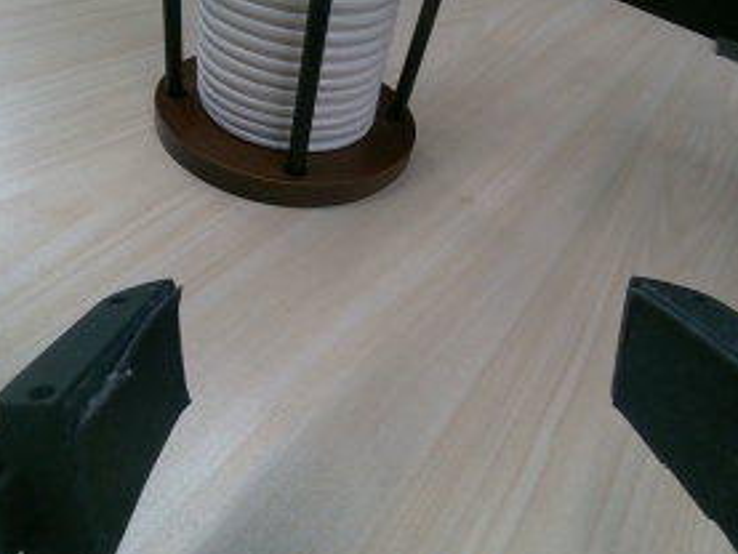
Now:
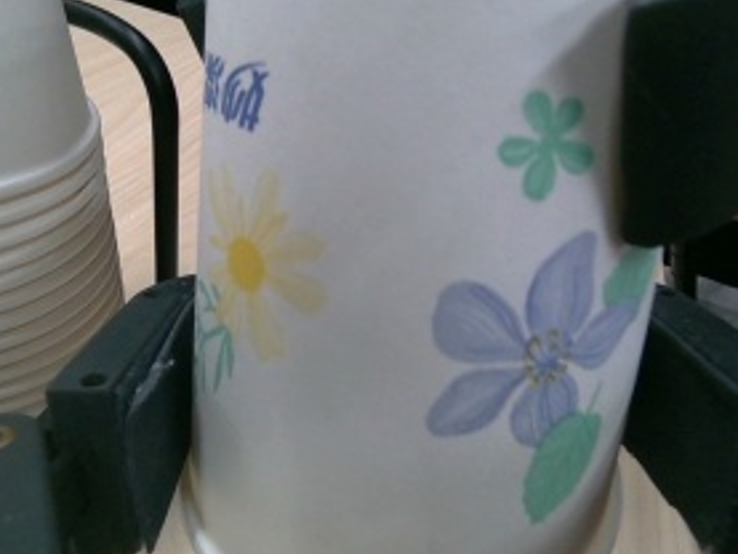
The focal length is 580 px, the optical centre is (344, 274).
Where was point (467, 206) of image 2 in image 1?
out of view
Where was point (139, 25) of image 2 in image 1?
out of view
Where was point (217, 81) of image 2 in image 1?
out of view
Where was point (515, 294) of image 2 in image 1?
out of view
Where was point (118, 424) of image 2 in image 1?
on the gripper
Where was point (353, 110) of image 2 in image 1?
out of view
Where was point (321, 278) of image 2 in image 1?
out of view
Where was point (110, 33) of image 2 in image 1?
out of view
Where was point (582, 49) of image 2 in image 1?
out of view
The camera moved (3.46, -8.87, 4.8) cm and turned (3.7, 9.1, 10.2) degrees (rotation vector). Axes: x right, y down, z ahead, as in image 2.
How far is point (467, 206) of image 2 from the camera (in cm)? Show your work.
In image 1: out of view, so can't triangulate
Depth by eye ≈ 5.2 cm
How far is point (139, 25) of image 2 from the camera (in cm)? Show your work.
In image 1: out of view, so can't triangulate
Depth by eye ≈ 52.9 cm
